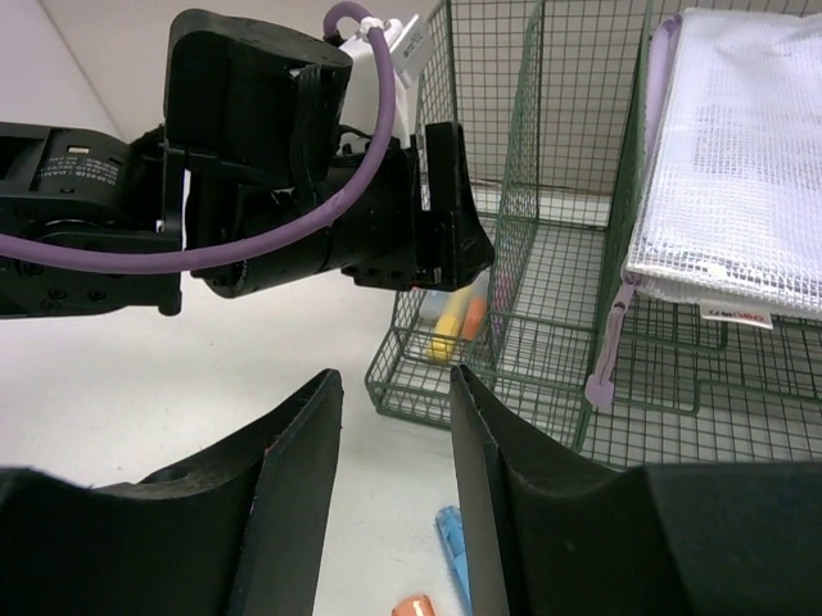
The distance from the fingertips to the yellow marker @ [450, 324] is 33 cm.
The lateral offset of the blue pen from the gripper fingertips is 3 cm to the right.
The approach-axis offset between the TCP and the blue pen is 4 cm.
